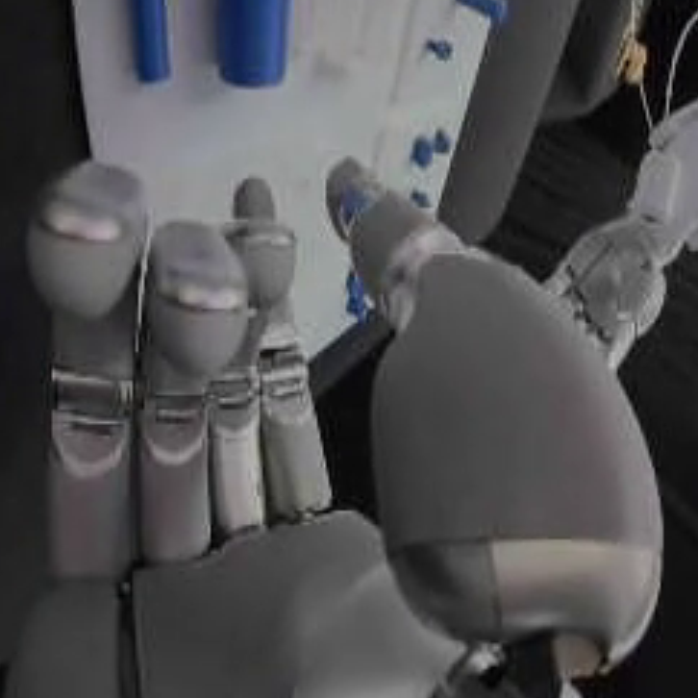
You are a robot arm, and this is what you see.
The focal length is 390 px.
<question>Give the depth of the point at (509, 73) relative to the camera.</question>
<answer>0.435 meters</answer>
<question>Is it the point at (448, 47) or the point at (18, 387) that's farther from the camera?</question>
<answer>the point at (448, 47)</answer>
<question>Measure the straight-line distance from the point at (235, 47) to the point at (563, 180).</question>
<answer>2.153 meters</answer>
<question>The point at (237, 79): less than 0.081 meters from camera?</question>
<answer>no</answer>
